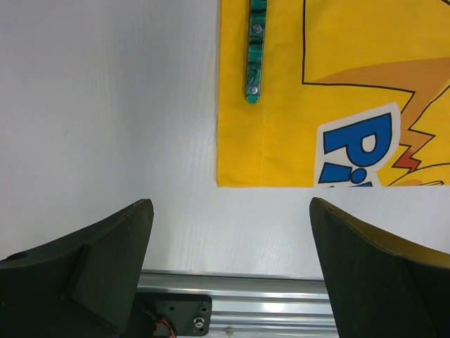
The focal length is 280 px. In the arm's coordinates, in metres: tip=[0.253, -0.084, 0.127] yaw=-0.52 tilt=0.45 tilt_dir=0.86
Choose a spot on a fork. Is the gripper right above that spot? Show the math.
Fork: at (254, 49)
Where the gripper would land: (220, 139)
Offset right in the picture ≈ 0.028 m
Offset up in the picture ≈ 0.075 m
Picture right, in the arm's axes = (cos(yaw), sin(yaw)) = (cos(-0.52), sin(-0.52)) = (0.868, -0.497)
Picture up, in the arm's axes = (-sin(yaw), cos(yaw)) = (0.497, 0.868)
Move = offset right × picture right + offset up × picture up = 0.028 × (0.868, -0.497) + 0.075 × (0.497, 0.868) = (0.062, 0.051) m
Target = tip + move = (0.253, -0.084) + (0.062, 0.051) = (0.315, -0.033) m
Distance to move = √(0.062² + 0.051²) = 0.080 m
Lined up (within 0.02 m)? 0.080 ≥ 0.02, so no
